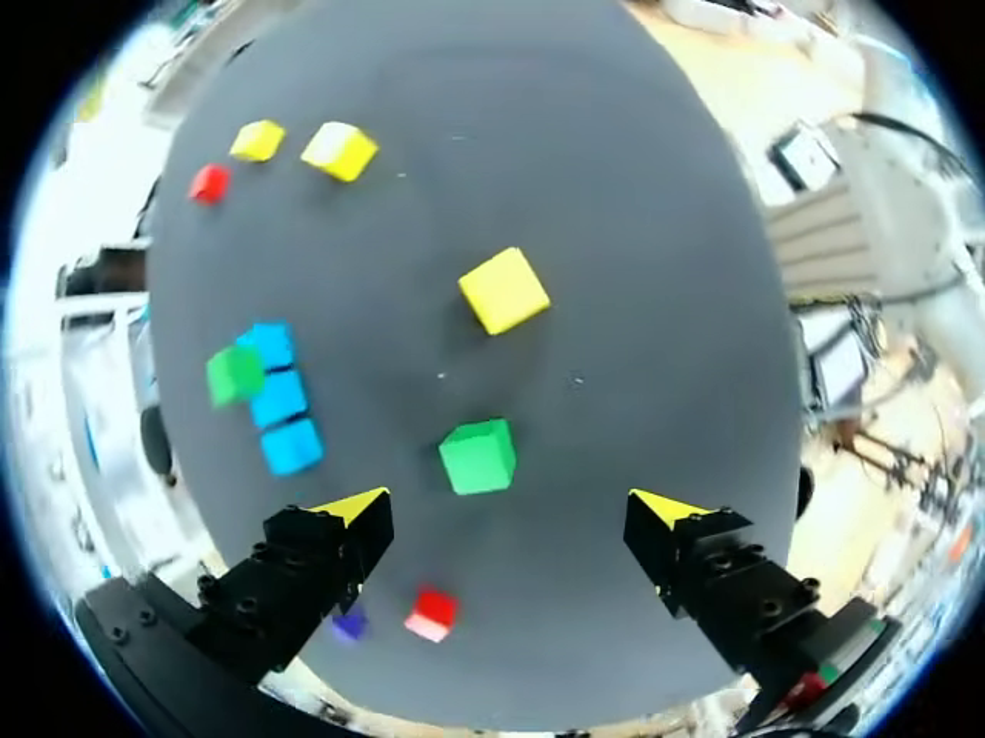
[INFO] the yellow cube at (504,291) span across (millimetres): 32
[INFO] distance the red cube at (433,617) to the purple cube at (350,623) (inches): 4.7
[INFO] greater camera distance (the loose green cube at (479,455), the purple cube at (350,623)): purple cube
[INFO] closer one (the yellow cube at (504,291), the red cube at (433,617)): yellow cube
